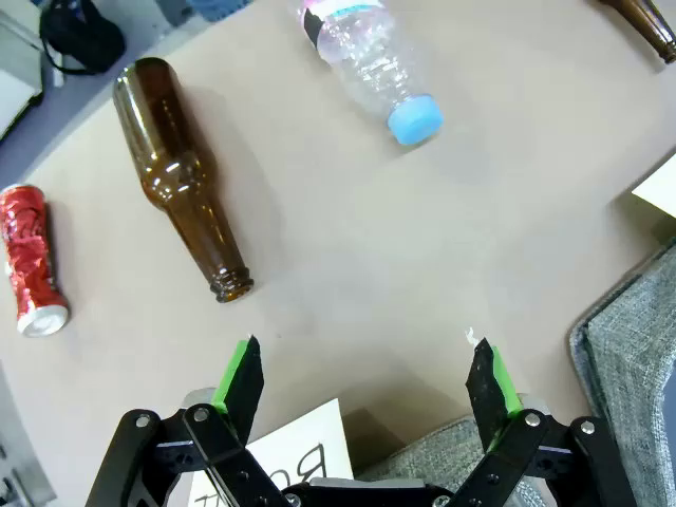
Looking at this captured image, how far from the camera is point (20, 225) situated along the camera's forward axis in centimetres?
23.8

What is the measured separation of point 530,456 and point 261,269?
18.2 centimetres

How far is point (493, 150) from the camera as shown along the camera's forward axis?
0.662 ft

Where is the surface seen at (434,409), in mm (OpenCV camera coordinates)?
(50, 77, 202)

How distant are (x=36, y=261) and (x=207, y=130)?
18.5 centimetres

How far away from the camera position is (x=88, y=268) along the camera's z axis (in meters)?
0.249

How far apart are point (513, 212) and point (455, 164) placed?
0.141 ft

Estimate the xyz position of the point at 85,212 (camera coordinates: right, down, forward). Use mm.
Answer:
(-209, -48, 254)

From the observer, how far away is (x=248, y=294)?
0.737ft

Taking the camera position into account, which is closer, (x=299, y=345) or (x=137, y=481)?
(x=137, y=481)

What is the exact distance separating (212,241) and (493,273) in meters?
0.159

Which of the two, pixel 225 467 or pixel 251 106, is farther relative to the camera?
pixel 251 106

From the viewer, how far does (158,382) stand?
0.756 ft

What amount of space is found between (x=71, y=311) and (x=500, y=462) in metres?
0.309

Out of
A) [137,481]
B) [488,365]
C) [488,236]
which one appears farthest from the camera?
[488,236]

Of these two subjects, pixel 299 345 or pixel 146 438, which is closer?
pixel 146 438

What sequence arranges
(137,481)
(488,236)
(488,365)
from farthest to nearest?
(488,236), (488,365), (137,481)

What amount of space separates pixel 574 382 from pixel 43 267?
394 millimetres

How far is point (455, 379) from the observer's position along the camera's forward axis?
0.201m

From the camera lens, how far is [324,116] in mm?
219

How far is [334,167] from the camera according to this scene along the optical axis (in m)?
0.216

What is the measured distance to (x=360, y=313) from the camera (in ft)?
0.692

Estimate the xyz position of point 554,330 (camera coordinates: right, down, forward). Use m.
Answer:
(0.118, 0.033, 0.193)
